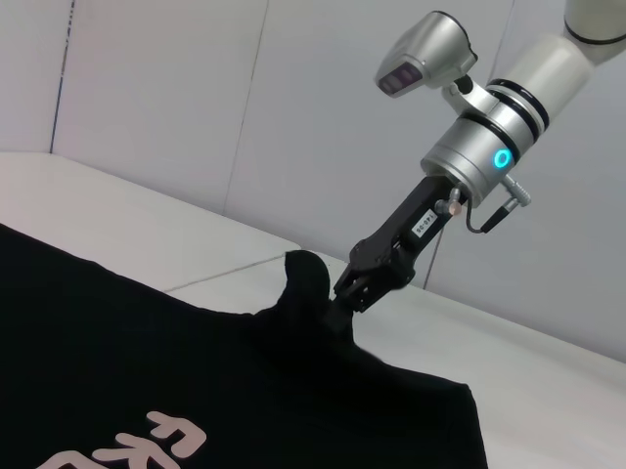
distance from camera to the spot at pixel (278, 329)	0.54 m.
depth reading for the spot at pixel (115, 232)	0.79 m.
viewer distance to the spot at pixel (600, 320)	0.83 m.
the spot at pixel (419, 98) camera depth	0.89 m.
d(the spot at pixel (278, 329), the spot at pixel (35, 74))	0.79 m.
